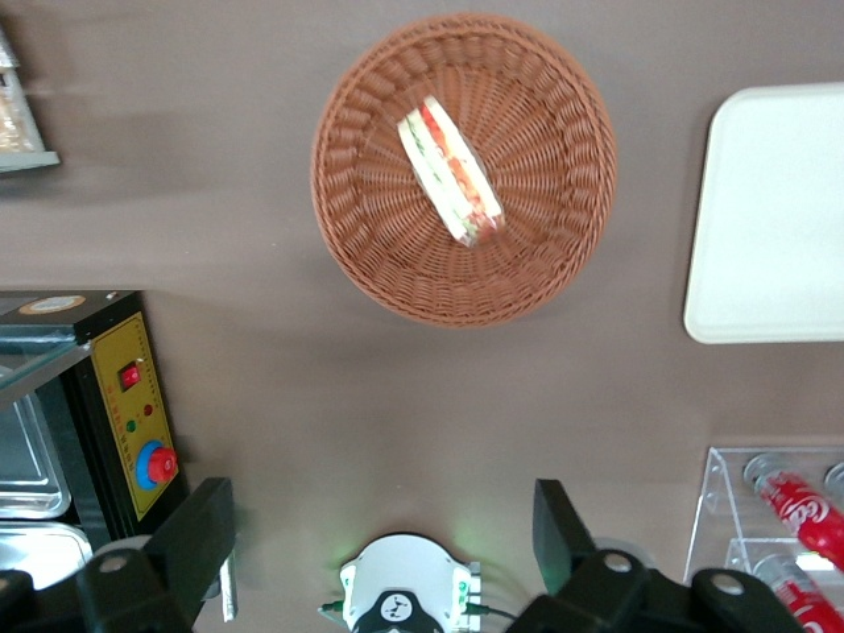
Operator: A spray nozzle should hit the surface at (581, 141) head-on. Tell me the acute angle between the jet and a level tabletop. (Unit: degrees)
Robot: 27 deg.
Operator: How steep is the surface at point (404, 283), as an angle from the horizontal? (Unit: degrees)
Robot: 54 deg.
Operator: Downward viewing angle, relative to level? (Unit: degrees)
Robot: 70 deg.
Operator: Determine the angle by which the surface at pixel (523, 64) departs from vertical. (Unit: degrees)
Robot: 26 deg.
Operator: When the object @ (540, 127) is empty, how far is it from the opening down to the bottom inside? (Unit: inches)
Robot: 1.7 in.
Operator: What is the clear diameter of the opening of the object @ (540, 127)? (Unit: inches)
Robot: 10.9 in.
